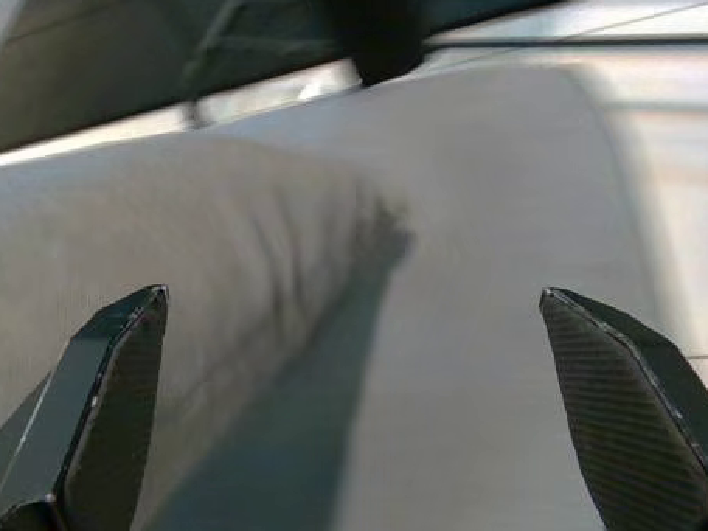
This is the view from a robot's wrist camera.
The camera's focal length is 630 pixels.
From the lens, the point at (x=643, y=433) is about 9 cm away.
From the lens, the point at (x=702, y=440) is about 8 cm away.
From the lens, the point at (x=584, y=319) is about 10 cm away.
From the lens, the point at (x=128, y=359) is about 9 cm away.
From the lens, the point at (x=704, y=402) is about 8 cm away.
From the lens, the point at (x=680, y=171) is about 86 cm away.
